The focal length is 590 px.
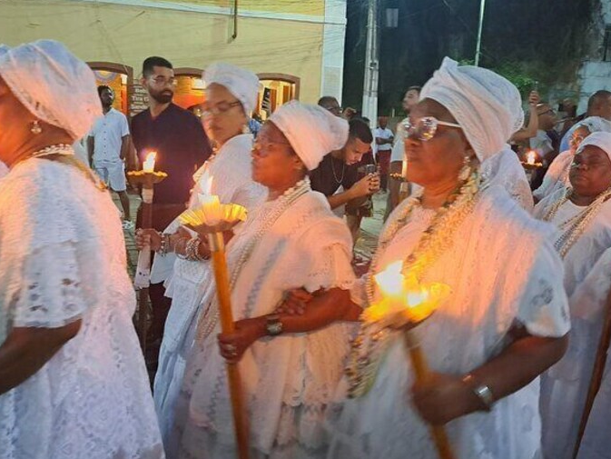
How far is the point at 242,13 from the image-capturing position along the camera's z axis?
17441 mm

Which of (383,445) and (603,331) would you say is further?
(603,331)

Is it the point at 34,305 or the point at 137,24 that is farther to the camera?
the point at 137,24

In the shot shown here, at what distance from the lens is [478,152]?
2180 mm

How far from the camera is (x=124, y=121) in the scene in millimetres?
10706

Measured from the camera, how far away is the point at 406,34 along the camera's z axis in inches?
1376

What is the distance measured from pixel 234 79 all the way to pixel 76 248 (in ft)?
8.30

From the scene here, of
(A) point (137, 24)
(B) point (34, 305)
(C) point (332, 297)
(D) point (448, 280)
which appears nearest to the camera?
(B) point (34, 305)

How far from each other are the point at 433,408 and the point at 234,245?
1.50 meters

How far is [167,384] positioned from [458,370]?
6.36ft

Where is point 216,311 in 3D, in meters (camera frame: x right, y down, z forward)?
(-0.45, 0.41, 2.97)

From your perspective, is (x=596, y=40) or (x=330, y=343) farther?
(x=596, y=40)

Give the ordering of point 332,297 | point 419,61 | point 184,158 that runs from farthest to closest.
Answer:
point 419,61
point 184,158
point 332,297

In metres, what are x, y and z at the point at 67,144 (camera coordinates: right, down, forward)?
(-0.82, -0.29, 2.02)

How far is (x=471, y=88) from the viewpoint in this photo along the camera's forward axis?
6.96 ft

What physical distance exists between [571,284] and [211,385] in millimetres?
2519

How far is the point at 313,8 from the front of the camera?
18.2m

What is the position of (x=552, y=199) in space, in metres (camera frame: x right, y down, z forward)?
(2.06, -0.25, 5.02)

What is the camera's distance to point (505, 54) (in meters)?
32.1

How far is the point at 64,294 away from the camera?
5.65 feet

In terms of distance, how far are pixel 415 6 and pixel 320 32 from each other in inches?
732

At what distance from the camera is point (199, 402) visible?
2.82m

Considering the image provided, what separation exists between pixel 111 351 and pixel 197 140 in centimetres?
389
